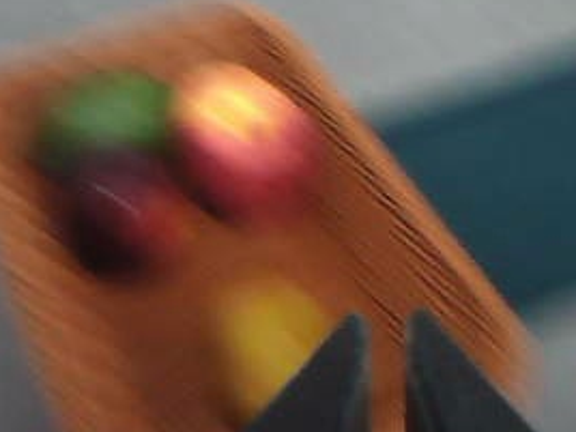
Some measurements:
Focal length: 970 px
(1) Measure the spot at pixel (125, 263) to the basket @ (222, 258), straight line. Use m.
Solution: about 0.056 metres
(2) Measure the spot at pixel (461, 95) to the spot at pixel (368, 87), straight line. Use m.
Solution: about 0.062 metres
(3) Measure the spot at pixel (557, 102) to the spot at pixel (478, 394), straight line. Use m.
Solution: about 0.565 metres
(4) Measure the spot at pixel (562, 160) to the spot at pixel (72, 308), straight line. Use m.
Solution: about 0.303 metres
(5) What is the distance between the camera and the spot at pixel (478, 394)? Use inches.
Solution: about 3.9 inches
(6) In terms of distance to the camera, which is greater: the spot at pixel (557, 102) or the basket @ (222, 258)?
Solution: the spot at pixel (557, 102)
